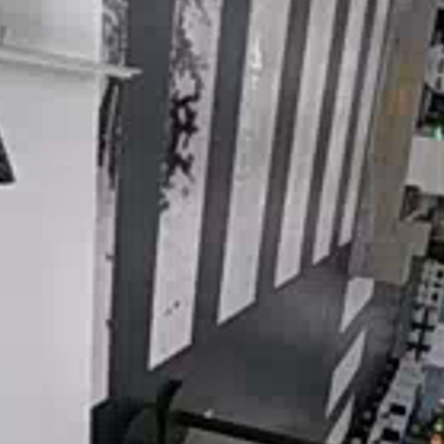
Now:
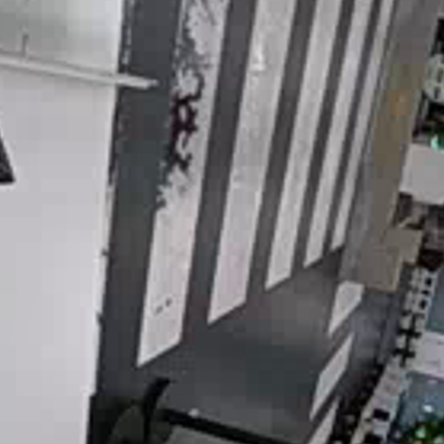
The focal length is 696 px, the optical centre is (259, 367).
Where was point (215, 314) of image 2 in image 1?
[225, 315]
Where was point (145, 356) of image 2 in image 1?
[156, 358]
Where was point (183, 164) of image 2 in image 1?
[185, 165]
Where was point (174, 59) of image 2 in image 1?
[170, 60]
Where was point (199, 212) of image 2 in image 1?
[203, 213]
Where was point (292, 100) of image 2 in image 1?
[292, 97]
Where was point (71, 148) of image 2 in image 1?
[58, 141]
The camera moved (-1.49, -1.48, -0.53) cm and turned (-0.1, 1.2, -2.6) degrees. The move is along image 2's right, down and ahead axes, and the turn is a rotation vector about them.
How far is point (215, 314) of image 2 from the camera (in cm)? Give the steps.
In image 1: (225, 315)
Lens distortion: small
Without the rotation = (225, 315) rotated by (0.1, -1.2, 2.6) degrees = (213, 312)
Parallax in x = 213 - 215 = -2 px, too small to triangulate
Estimated depth ~ 350.0 cm
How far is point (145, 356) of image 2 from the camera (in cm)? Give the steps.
In image 1: (156, 358)
Lens distortion: small
Without the rotation = (156, 358) rotated by (0.1, -1.2, 2.6) degrees = (142, 352)
Parallax in y = 352 - 356 = -4 px, too small to triangulate
Estimated depth ~ 279.5 cm
